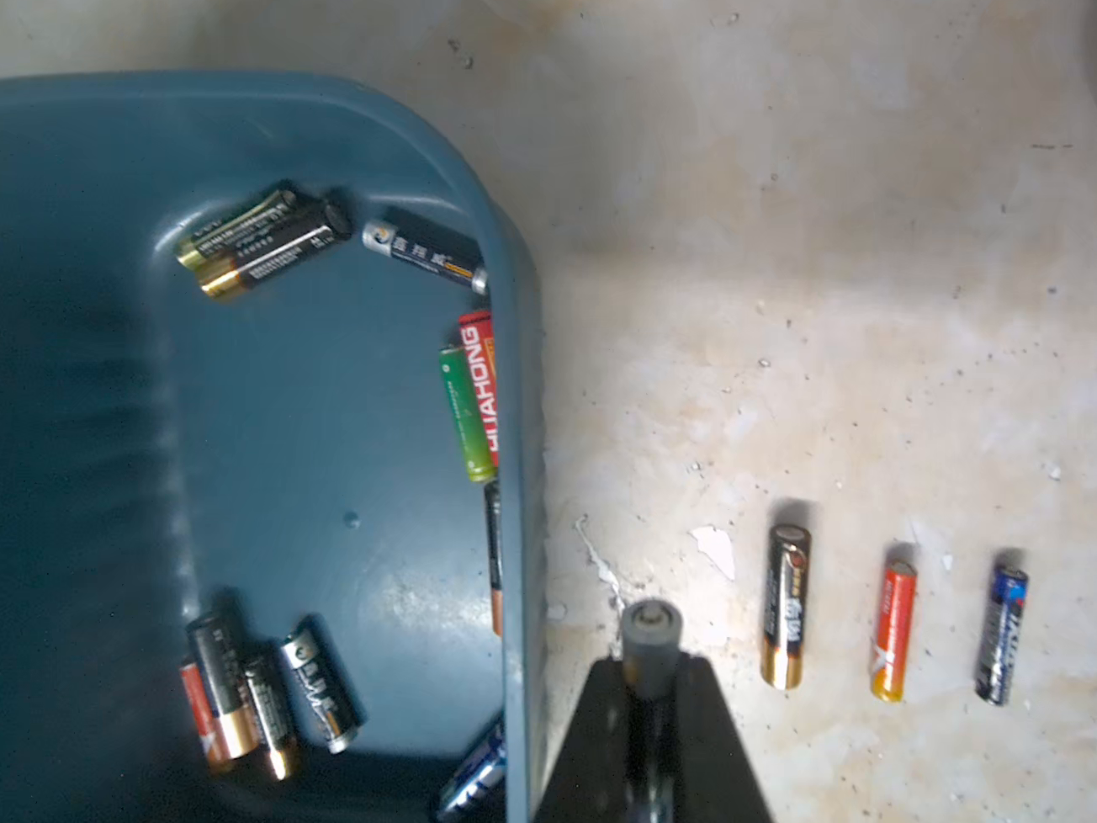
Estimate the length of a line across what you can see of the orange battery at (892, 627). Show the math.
True size ≈ 4.5 cm
Endpoints: (884, 700), (901, 561)
Size in the image = √((901 - 884)² + (700 - 561)²) = 140 px
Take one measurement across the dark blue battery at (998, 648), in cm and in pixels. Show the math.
True size ≈ 4.3 cm
Endpoints: (989, 701), (1013, 567)
Size in the image = √((1013 - 989)² + (701 - 567)²) = 136 px
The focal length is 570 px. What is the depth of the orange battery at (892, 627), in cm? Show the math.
Distance from the camera = focal length × true size / size in the image = 570 × 4.5 / 140 = 18.3 cm
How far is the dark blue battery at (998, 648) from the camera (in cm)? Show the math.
Distance from the camera = focal length × true size / size in the image = 570 × 4.3 / 136 = 18.0 cm
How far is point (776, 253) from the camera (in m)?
0.183
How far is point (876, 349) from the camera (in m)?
0.184
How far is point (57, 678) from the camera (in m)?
0.170
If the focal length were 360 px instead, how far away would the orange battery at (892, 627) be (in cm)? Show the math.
Distance from the camera = focal length × true size / size in the image = 360 × 4.5 / 140 = 11.6 cm
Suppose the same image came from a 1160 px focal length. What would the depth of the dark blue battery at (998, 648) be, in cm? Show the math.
Distance from the camera = focal length × true size / size in the image = 1160 × 4.3 / 136 = 36.7 cm
